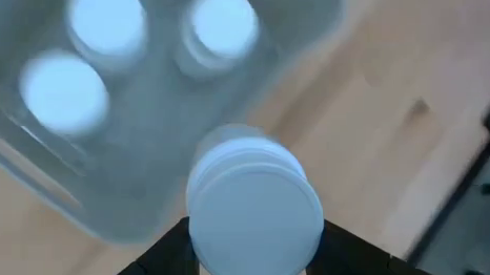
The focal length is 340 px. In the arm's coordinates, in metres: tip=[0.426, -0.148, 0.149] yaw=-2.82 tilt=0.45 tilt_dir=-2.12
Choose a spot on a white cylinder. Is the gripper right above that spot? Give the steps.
White cylinder: pixel (106, 21)
Going straight down, the gripper lands at: (247, 226)
Gap right in the picture ≈ -0.038 m
Gap up in the picture ≈ 0.088 m
Picture right, in the arm's axes = (cos(yaw), sin(yaw)) = (cos(-2.82), sin(-2.82)) = (-0.949, -0.316)
Picture up, in the arm's axes = (-sin(yaw), cos(yaw)) = (0.316, -0.949)
Move = gap right × picture right + gap up × picture up = -0.038 × (-0.949, -0.316) + 0.088 × (0.316, -0.949) = (0.064, -0.072) m
New position = tip + move = (0.426, -0.148) + (0.064, -0.072) = (0.490, -0.220) m
Distance to move = √(0.064² + (-0.072)²) = 0.096 m
Lined up (within 0.02 m)? 0.096 ≥ 0.02, so no
